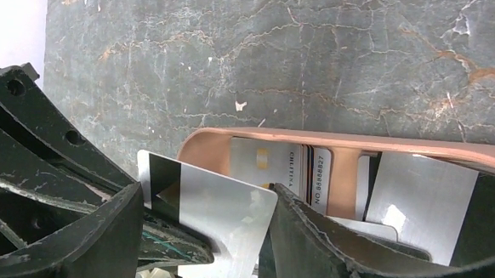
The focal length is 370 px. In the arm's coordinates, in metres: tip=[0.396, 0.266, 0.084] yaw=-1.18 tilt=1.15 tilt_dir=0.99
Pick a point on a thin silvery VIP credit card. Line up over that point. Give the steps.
Thin silvery VIP credit card: at (222, 207)
Where the gripper would land: (205, 190)
Gap right in the picture ≈ 0.011 m
Gap up in the picture ≈ -0.005 m
Picture right, in the arm's axes = (cos(yaw), sin(yaw)) = (cos(-1.18), sin(-1.18)) = (0.381, -0.925)
Picture up, in the arm's axes = (-sin(yaw), cos(yaw)) = (0.925, 0.381)
Move = gap right × picture right + gap up × picture up = 0.011 × (0.381, -0.925) + (-0.005) × (0.925, 0.381) = (0.000, -0.012) m
New position = tip + move = (0.396, 0.266) + (0.000, -0.012) = (0.396, 0.254) m
Length of the move = √(0.000² + (-0.012)²) = 0.012 m
Already lined up (within 0.02 m)? 0.012 < 0.02, so yes
